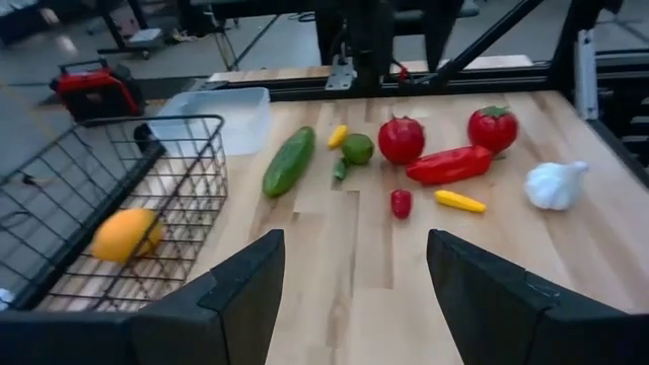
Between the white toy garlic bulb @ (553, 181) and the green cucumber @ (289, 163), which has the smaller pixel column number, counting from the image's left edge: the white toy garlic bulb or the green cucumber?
the green cucumber
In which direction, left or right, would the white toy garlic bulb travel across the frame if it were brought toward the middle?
left
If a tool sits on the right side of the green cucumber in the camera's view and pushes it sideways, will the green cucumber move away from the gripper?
yes
